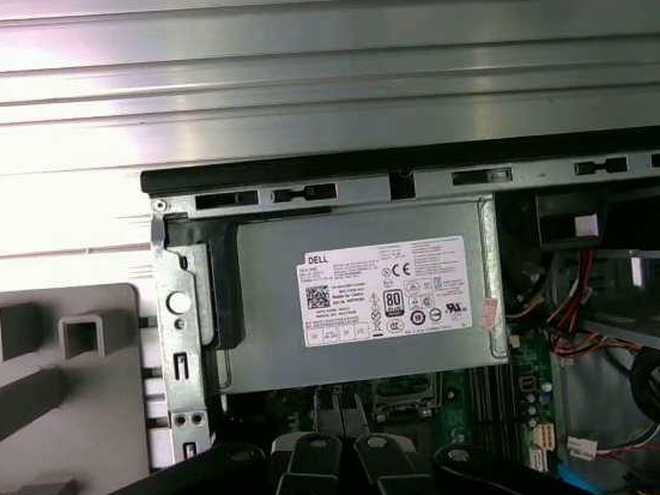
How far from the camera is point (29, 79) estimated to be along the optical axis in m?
0.363

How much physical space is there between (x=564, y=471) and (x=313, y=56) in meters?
0.362

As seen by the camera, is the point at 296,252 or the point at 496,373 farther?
the point at 496,373

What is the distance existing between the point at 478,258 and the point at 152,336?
26.1cm

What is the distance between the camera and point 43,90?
364 millimetres

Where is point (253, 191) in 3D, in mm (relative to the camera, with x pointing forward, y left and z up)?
(204, 33, 24)

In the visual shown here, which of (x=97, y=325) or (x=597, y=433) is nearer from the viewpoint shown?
(x=97, y=325)

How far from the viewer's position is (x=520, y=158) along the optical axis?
0.693 ft

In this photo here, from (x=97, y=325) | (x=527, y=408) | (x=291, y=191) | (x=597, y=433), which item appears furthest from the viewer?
(x=597, y=433)

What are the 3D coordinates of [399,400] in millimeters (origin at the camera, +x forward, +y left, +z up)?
(353, -52, -115)

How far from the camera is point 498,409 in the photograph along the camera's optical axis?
1.178 ft

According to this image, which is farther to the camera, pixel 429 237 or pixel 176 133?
pixel 176 133

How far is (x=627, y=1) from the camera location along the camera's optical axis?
1.276ft

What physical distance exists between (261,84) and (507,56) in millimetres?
196

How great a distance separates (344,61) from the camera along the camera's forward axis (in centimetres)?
37.5

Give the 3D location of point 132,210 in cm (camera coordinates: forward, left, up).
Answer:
(36.6, 15.4, 2.9)

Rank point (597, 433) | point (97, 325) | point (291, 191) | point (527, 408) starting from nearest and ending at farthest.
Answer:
point (291, 191)
point (97, 325)
point (527, 408)
point (597, 433)

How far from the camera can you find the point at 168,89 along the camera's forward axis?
1.209 feet

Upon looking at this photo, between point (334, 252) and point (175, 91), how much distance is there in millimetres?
232

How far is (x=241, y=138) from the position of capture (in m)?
0.370

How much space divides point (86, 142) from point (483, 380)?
0.357m

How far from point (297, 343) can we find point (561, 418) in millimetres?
268

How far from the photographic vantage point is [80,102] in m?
0.365
